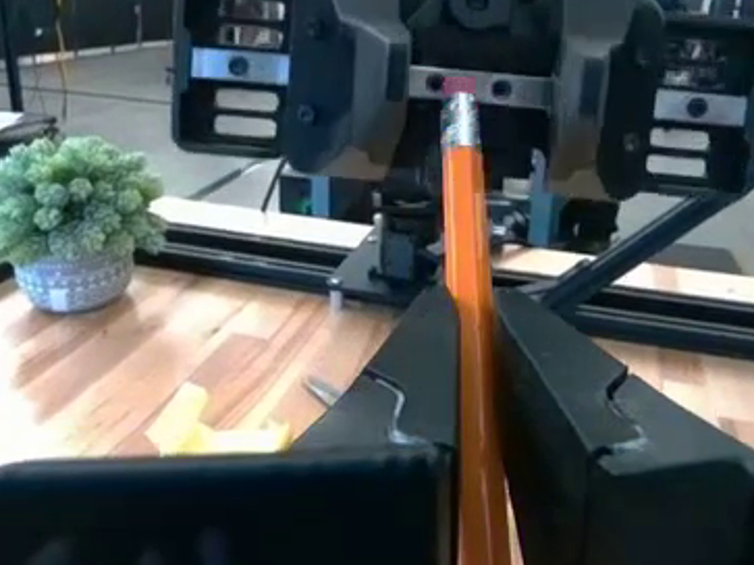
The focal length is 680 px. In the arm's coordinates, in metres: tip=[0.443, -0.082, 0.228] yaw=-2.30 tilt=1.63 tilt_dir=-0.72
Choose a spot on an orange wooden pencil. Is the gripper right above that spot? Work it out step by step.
Orange wooden pencil: pixel (472, 246)
Spot straight below the gripper: (492, 324)
Offset right in the picture ≈ -0.004 m
Offset up in the picture ≈ 0.003 m
Picture right, in the arm's axes = (cos(yaw), sin(yaw)) = (cos(-2.30), sin(-2.30)) = (-0.666, -0.746)
Picture up, in the arm's axes = (-sin(yaw), cos(yaw)) = (0.746, -0.666)
Move = offset right × picture right + offset up × picture up = -0.004 × (-0.666, -0.746) + 0.003 × (0.746, -0.666) = (0.005, 0.001) m
Target = tip + move = (0.443, -0.082) + (0.005, 0.001) = (0.448, -0.081) m
Length of the move = √(0.005² + 0.001²) = 0.005 m
Lined up (within 0.02 m)? 0.005 < 0.02, so yes
